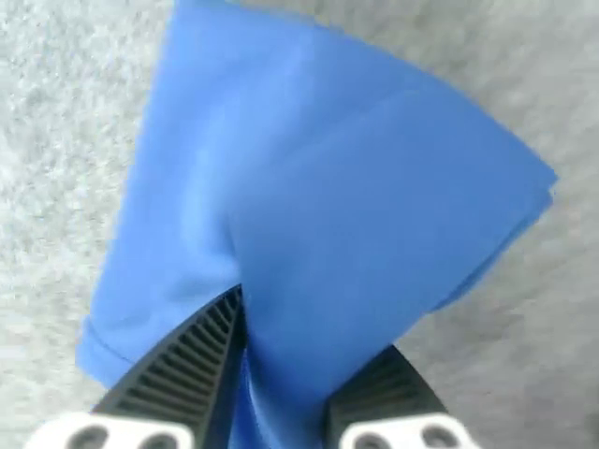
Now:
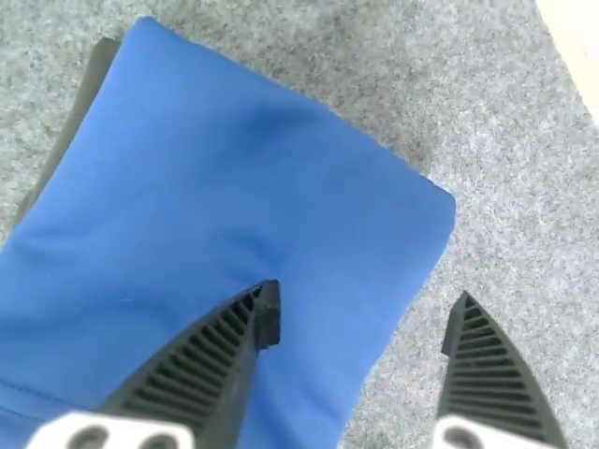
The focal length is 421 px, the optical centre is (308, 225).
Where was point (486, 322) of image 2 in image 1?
on the gripper
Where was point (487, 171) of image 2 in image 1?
out of view
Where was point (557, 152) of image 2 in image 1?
out of view
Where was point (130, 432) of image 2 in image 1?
on the gripper
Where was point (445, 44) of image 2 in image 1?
out of view
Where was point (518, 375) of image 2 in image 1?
on the gripper
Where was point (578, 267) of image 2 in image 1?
out of view
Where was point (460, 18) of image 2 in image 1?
out of view
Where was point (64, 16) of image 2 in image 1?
out of view
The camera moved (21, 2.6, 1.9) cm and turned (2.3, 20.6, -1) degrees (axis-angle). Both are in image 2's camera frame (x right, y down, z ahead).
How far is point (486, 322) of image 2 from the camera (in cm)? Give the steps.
Match in image 1: it moves with the camera, so can't triangulate
Depth by eye ≈ 10.8 cm
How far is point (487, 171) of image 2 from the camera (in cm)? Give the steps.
Match in image 1: out of view, so can't triangulate
Depth by eye ≈ 22.4 cm
